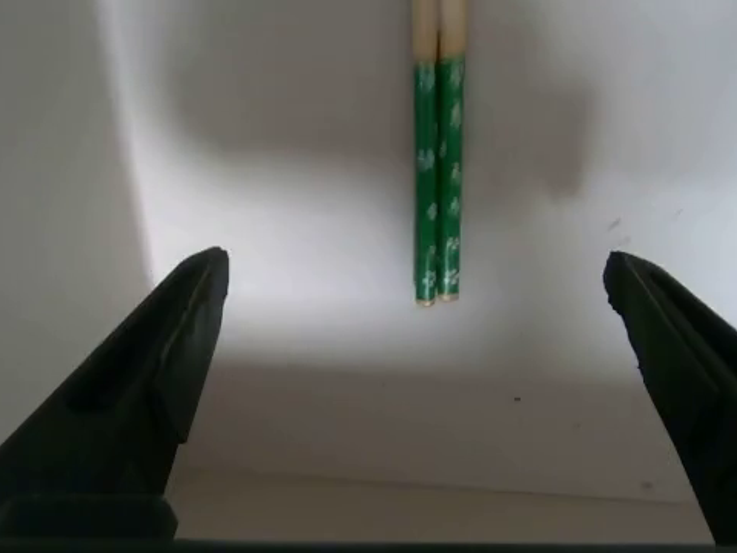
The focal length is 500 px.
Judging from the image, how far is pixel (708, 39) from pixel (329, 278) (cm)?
Around 13.9 cm, point to point.
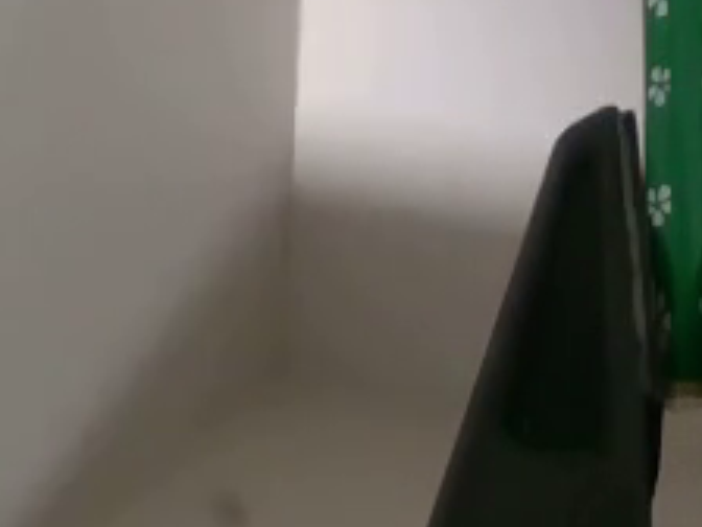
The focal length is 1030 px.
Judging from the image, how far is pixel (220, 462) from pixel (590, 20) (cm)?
Around 15.6 cm, point to point.
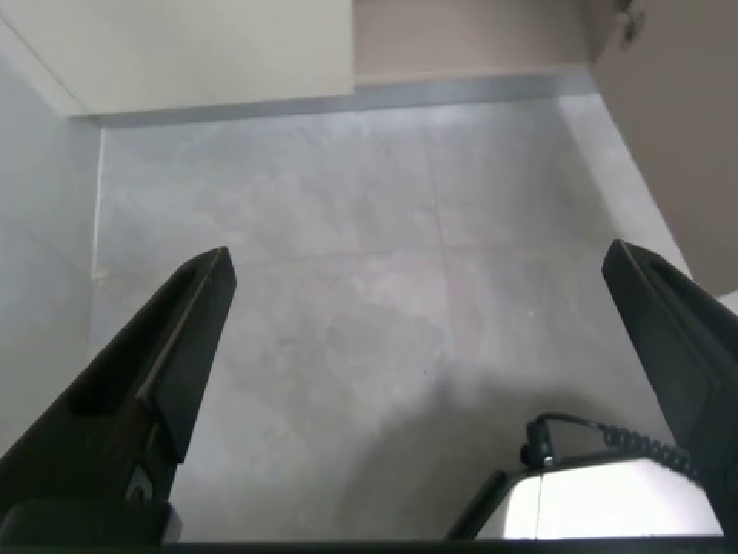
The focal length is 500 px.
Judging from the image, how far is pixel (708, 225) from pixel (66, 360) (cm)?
Around 85.9 cm, point to point.
